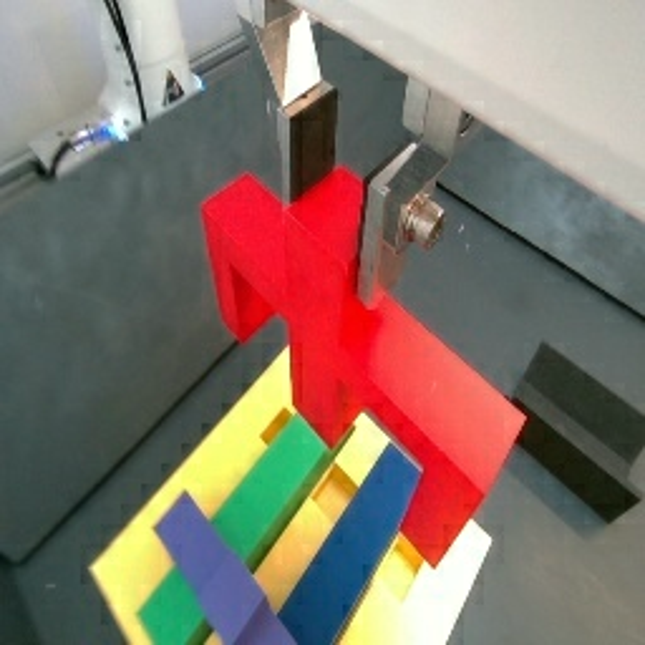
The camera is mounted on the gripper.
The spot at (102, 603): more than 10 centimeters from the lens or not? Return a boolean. true
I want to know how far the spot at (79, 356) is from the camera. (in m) 0.38 meters
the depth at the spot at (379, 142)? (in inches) 24 inches
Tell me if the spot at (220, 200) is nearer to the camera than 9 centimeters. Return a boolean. false
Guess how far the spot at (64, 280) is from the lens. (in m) 0.38 meters
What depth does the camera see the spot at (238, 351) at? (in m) 0.48 meters
